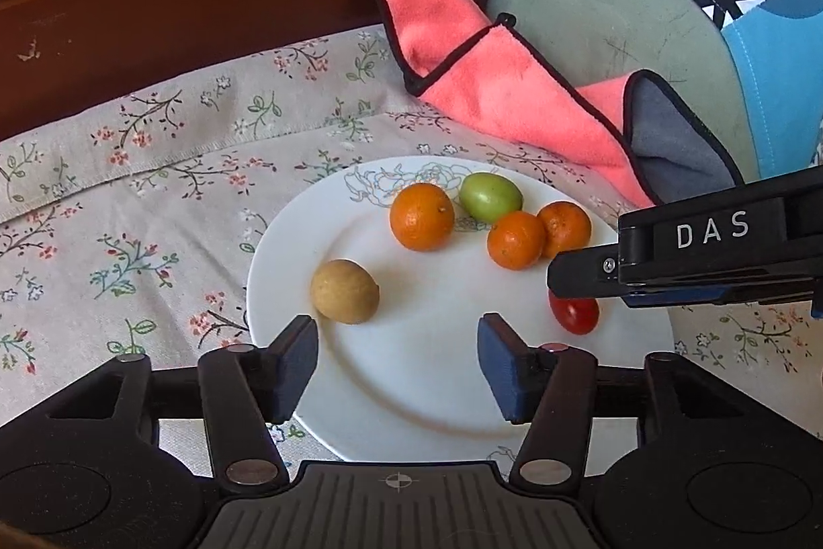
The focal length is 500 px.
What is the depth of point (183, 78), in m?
0.29
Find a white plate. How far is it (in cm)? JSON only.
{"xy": [398, 388], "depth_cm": 19.4}
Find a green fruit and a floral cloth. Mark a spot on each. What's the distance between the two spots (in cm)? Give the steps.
Green fruit: pixel (487, 197), depth ~ 26.4 cm
Floral cloth: pixel (106, 233), depth ~ 23.9 cm
Gap in the image plane ~ 20.7 cm
Depth gap = 26.4 - 23.9 = 2.5 cm
Total distance = sqrt(gap in the image plane**2 + depth gap**2) = sqrt(20.7**2 + 2.5**2) = 20.9 cm
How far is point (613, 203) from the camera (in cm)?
32.2
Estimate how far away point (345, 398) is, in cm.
18.0
